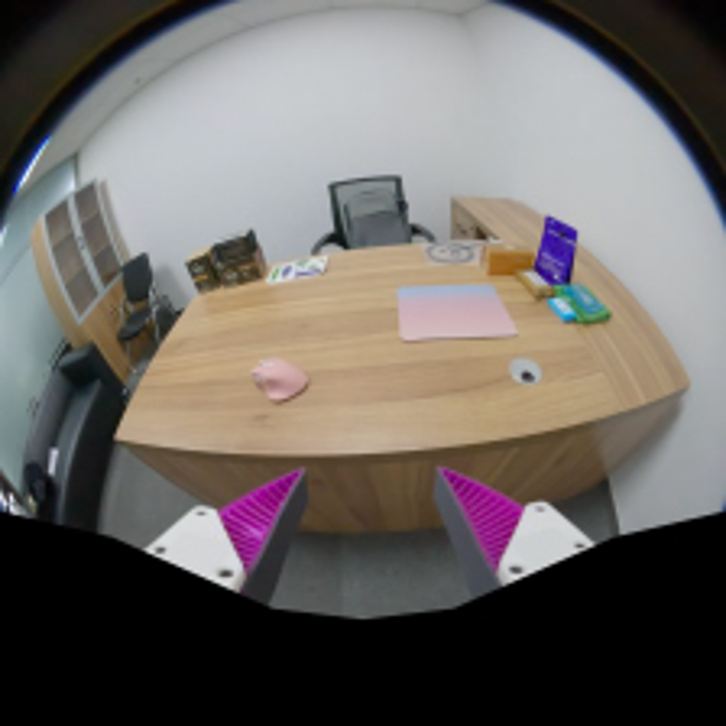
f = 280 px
* **closer: the surface at 183,215 or the surface at 192,452:** the surface at 192,452
* **depth to the surface at 484,140:** 1.39 m
* **closest to lens, the surface at 209,176 or the surface at 409,413:** the surface at 409,413
* **front-most of the surface at 196,225, the surface at 354,147:** the surface at 354,147
* **Distance (the surface at 183,215, the surface at 196,225):** 0.17 m
* **straight-line distance the surface at 409,413 to the surface at 192,452:** 0.41 m
